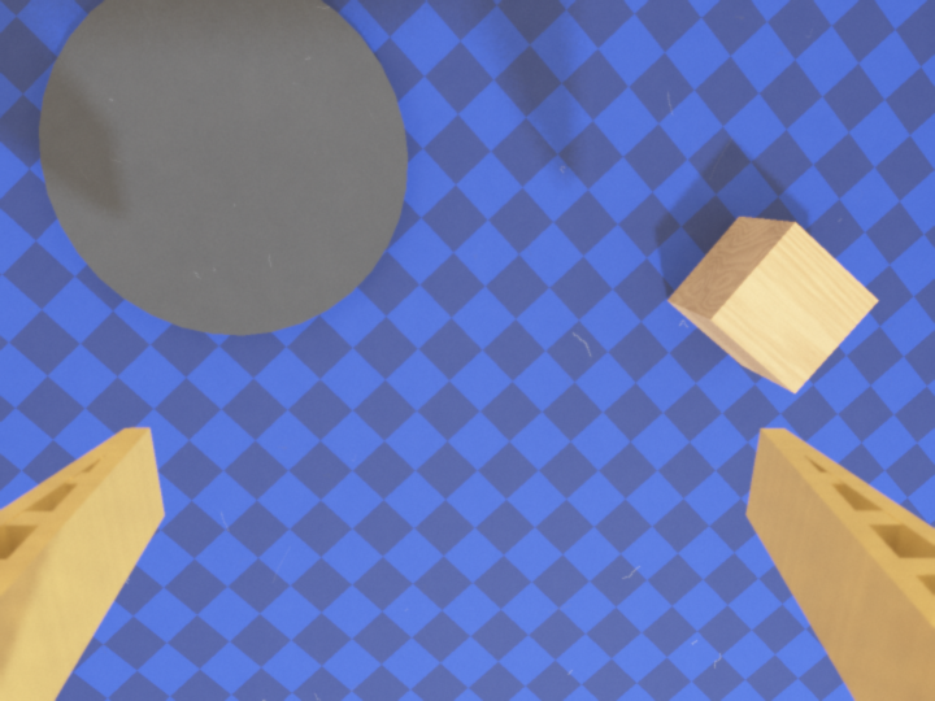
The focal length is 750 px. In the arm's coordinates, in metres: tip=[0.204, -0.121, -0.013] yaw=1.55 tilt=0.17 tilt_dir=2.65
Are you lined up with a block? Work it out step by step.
Block: at (773, 299)
Spot straight below the gripper: (433, 361)
Offset right in the picture ≈ 0.082 m
Offset up in the picture ≈ 0.022 m
Picture right, in the arm's axes = (cos(yaw), sin(yaw)) = (cos(1.55), sin(1.55)) = (0.021, 1.000)
Picture up, in the arm's axes = (-sin(yaw), cos(yaw)) = (-1.000, 0.021)
Move = offset right × picture right + offset up × picture up = 0.082 × (0.021, 1.000) + 0.022 × (-1.000, 0.021) = (-0.020, 0.082) m
Goal = tip + move = (0.204, -0.121) + (-0.020, 0.082) = (0.184, -0.039) m
Distance to move = √((-0.020)² + 0.082²) = 0.084 m
Lined up (within 0.02 m)? 0.084 ≥ 0.02, so no
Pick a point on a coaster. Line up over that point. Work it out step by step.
Coaster: at (224, 157)
Spot straight below the gripper: (433, 361)
Offset right in the picture ≈ -0.053 m
Offset up in the picture ≈ 0.056 m
Picture right, in the arm's axes = (cos(yaw), sin(yaw)) = (cos(1.55), sin(1.55)) = (0.021, 1.000)
Picture up, in the arm's axes = (-sin(yaw), cos(yaw)) = (-1.000, 0.021)
Move = offset right × picture right + offset up × picture up = -0.053 × (0.021, 1.000) + 0.056 × (-1.000, 0.021) = (-0.057, -0.052) m
Goal = tip + move = (0.204, -0.121) + (-0.057, -0.052) = (0.147, -0.173) m
Distance to move = √((-0.057)² + (-0.052)²) = 0.077 m
Already lined up (within 0.02 m)? 0.077 ≥ 0.02, so no
